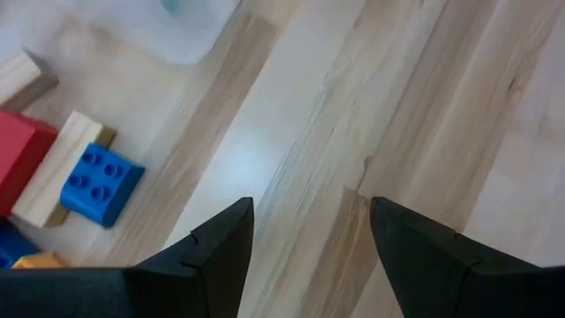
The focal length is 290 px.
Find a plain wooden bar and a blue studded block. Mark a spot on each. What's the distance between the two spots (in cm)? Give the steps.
Plain wooden bar: at (54, 168), depth ~ 18.3 cm
Blue studded block: at (101, 184), depth ~ 17.9 cm
Difference in the image plane ~ 3.5 cm
Depth difference = 18.3 - 17.9 = 0.4 cm
Distance = sqrt(difference in the image plane**2 + depth difference**2) = sqrt(3.5**2 + 0.4**2) = 3.5 cm
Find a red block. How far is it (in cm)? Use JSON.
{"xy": [18, 159], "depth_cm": 17.1}
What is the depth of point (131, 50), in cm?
20.9
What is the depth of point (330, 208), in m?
0.195
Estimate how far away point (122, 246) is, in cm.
19.2
